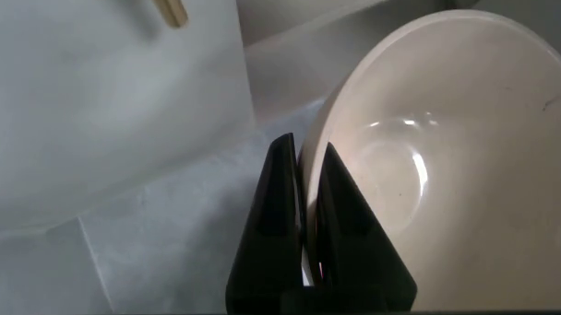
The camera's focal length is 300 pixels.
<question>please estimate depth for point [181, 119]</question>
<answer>331 mm</answer>
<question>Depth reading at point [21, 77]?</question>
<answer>166 mm</answer>
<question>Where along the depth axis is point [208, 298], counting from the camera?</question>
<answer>636 mm</answer>
